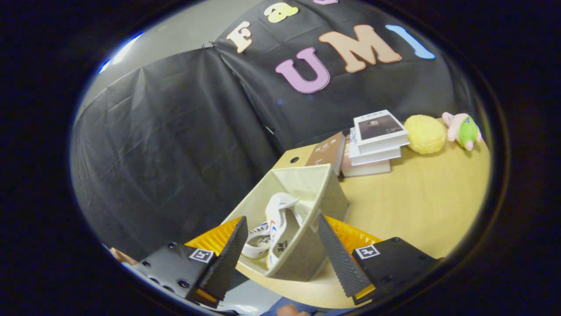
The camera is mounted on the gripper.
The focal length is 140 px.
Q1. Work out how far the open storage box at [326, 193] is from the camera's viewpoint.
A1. 9.8 inches

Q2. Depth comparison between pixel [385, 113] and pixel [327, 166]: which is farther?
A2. pixel [385, 113]

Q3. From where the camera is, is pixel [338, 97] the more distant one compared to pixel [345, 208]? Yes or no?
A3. yes

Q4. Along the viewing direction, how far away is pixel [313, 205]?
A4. 8.4 inches

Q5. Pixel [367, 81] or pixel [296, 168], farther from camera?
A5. pixel [367, 81]

